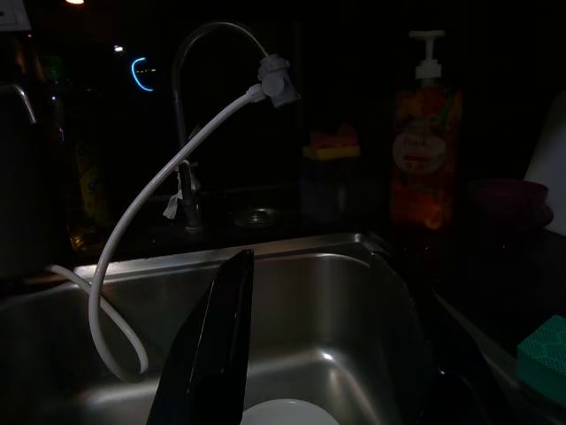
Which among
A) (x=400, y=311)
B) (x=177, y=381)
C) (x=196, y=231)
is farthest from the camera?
(x=196, y=231)

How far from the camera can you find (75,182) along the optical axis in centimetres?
48.2

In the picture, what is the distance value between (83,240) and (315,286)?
33.4 centimetres

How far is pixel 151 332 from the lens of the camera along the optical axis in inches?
19.87

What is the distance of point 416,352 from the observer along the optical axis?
73mm

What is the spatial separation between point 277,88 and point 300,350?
37.5 centimetres

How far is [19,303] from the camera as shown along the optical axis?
0.46 m

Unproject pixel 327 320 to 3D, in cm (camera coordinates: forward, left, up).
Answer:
(53.4, -6.8, -16.7)

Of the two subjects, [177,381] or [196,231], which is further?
[196,231]

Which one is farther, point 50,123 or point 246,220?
point 246,220

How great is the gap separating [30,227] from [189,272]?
0.672 ft

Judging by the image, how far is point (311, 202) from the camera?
1.901 feet

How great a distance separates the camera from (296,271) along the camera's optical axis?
1.709 ft

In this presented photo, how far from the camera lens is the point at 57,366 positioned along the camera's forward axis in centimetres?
47.5

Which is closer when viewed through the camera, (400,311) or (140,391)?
(400,311)

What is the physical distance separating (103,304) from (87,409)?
5.79 inches

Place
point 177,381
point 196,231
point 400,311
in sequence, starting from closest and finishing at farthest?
point 177,381 < point 400,311 < point 196,231

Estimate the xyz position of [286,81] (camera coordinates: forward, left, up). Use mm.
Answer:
(414, -5, 144)

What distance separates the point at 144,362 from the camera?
1.448ft

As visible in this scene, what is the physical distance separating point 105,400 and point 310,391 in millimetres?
282

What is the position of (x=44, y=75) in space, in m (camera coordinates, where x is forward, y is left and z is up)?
(0.458, 0.300, 0.166)

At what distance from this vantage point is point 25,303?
45.8 centimetres

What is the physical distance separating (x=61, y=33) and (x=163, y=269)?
0.36m
